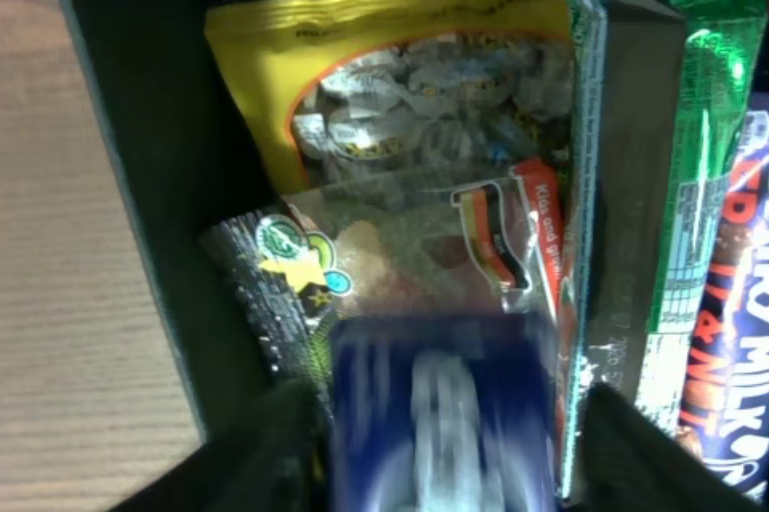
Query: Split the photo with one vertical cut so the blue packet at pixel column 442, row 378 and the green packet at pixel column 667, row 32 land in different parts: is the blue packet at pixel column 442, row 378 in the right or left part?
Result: left
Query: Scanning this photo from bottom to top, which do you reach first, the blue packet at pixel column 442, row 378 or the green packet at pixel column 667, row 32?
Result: the blue packet
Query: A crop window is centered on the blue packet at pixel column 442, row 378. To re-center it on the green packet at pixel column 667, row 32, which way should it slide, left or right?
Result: right
